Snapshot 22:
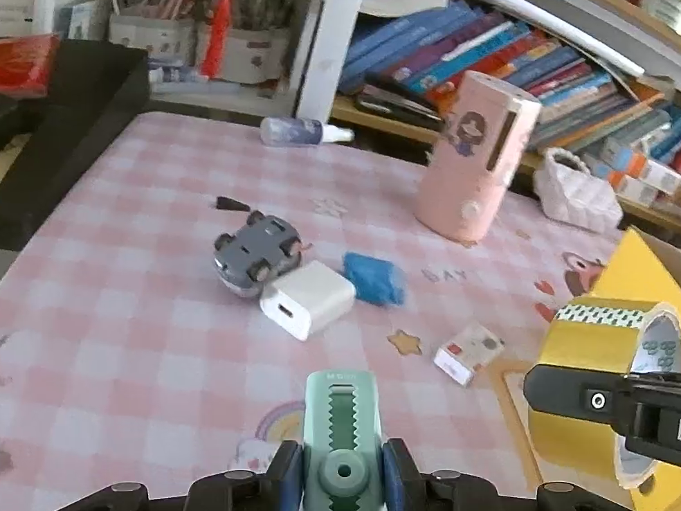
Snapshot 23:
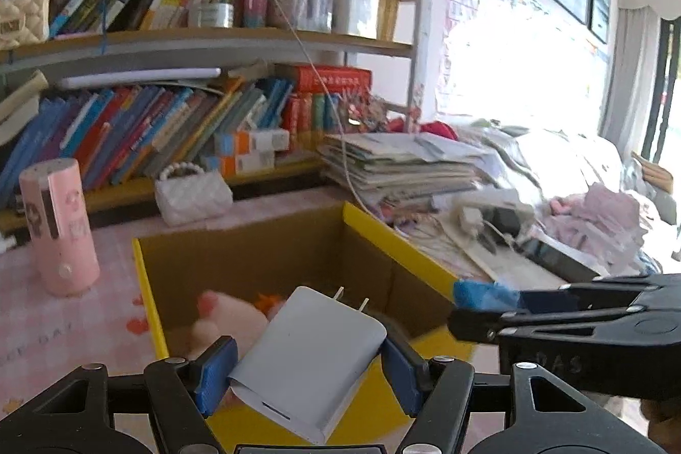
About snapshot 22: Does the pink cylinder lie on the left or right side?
Right
